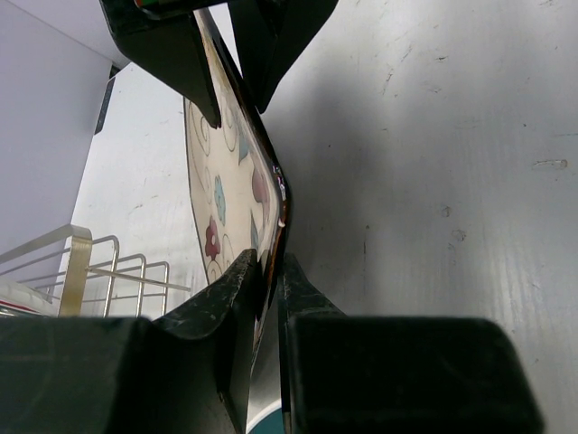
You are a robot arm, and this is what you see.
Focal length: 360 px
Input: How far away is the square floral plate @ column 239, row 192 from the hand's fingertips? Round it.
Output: 0.04 meters
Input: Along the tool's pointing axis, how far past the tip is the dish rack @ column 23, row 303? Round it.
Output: 0.08 meters
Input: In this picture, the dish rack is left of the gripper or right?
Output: left
